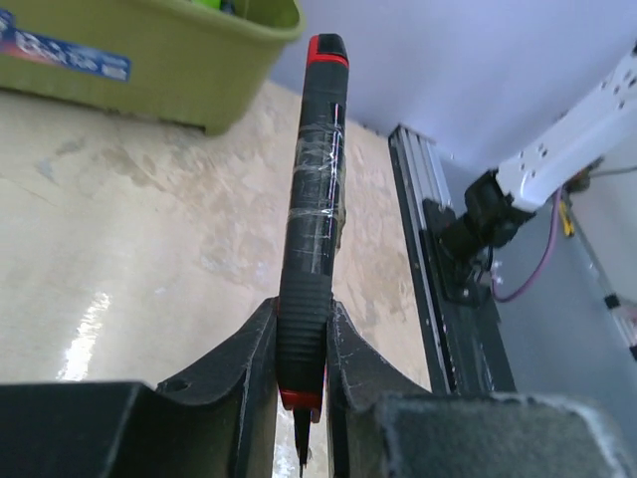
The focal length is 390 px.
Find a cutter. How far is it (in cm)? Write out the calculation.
Pixel: (314, 189)
Opposite edges: (285, 245), (335, 251)
Span in the image = sqrt((335 - 285)^2 + (251 - 245)^2) = 50 px
True span: about 1.7 cm
Distance = focal length * true span / span in the image = 390 * 1.7 / 50 = 13.3 cm
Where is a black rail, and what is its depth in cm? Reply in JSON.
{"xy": [427, 267], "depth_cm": 59.1}
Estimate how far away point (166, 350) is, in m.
0.334
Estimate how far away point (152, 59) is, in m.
0.371
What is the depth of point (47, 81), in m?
0.367
